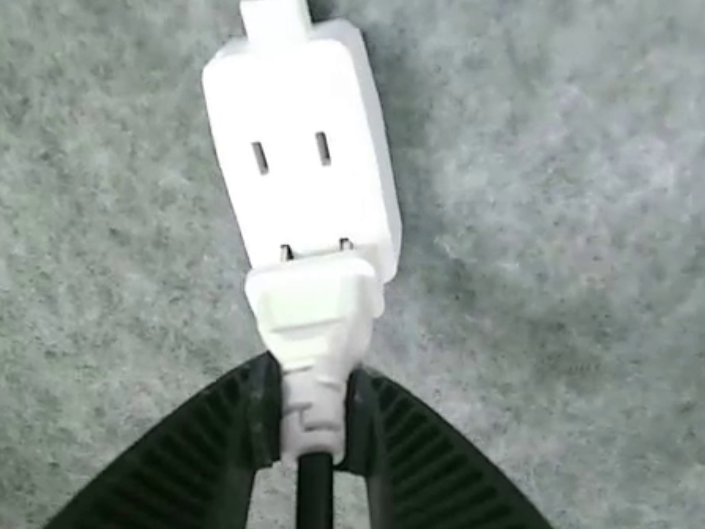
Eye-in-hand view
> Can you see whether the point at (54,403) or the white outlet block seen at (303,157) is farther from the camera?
Seen from the camera, of the point at (54,403) and the white outlet block seen at (303,157) the further one is the point at (54,403).
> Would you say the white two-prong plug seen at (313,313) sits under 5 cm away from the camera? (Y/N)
N
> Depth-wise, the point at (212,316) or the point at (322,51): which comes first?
Weighing the point at (212,316) against the point at (322,51) for camera distance, the nearer is the point at (322,51).
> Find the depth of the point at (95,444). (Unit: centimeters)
The point at (95,444) appears at a camera distance of 21.3 cm.
